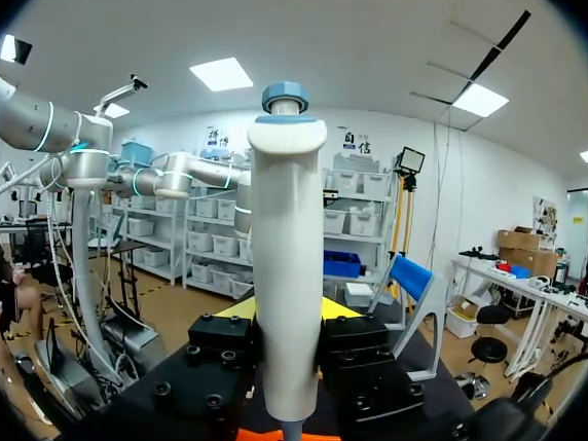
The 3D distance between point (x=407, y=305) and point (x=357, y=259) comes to 0.88 m.
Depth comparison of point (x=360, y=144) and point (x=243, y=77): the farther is point (x=360, y=144).
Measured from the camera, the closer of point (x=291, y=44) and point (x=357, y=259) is point (x=291, y=44).
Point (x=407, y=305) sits 2.17 m from the camera.
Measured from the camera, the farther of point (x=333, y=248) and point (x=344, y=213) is point (x=333, y=248).
